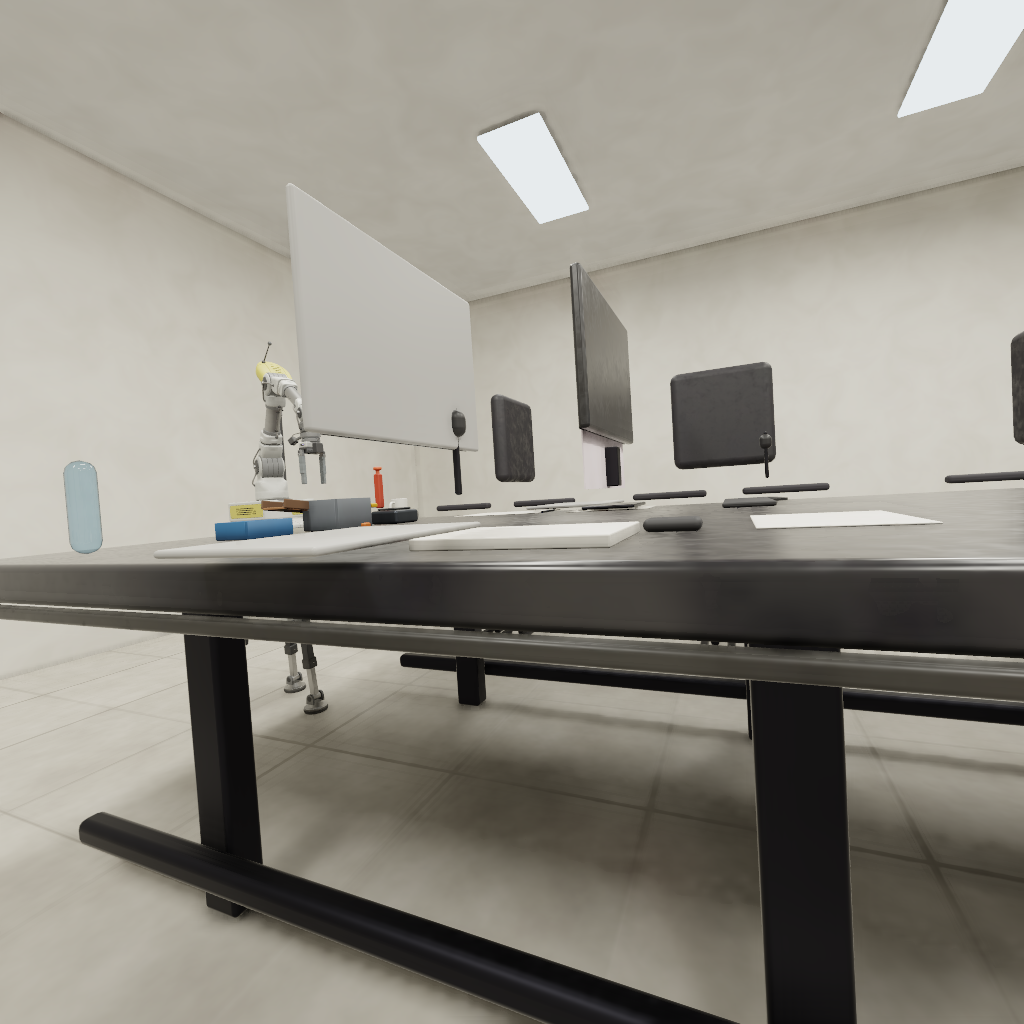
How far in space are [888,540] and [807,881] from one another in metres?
0.432

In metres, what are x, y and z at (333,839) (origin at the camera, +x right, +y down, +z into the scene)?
(-0.460, 0.843, 1.295)

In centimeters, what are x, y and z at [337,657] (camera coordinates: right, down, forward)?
(-99.5, 83.0, 286.9)

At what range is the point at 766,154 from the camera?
12.424 feet

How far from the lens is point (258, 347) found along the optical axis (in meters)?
4.522

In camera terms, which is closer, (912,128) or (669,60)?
(669,60)

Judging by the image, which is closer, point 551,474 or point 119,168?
point 119,168

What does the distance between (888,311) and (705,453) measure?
3.384 metres

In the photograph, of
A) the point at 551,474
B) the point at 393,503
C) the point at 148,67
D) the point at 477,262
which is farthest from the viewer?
the point at 551,474

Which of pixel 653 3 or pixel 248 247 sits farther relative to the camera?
pixel 248 247

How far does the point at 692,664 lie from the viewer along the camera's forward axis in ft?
1.507

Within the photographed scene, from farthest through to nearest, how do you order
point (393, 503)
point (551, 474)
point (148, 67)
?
point (551, 474), point (148, 67), point (393, 503)

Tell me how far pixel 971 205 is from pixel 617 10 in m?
3.778

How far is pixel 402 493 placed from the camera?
6.388m

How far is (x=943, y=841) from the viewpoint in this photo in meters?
1.154

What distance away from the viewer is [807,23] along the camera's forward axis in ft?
8.914

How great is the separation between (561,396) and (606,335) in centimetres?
416.5

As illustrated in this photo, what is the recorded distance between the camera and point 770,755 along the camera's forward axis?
624 millimetres

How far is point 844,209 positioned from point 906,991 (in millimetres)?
5761

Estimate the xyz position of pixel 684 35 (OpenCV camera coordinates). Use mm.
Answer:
(940, -2598, 2742)

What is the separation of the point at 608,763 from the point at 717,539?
1.196m

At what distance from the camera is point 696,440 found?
2.683 meters

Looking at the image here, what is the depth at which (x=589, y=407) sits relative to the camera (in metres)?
1.475
